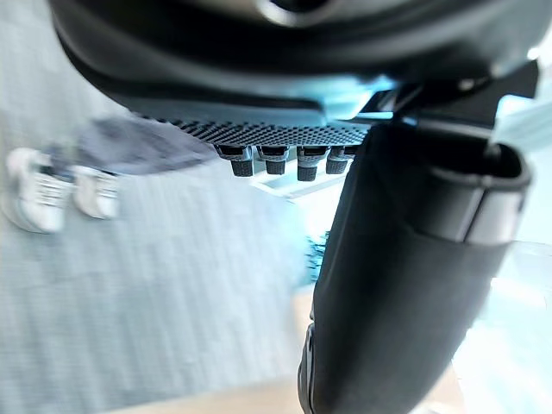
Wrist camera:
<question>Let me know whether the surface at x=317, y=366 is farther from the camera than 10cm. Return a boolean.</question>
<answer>false</answer>
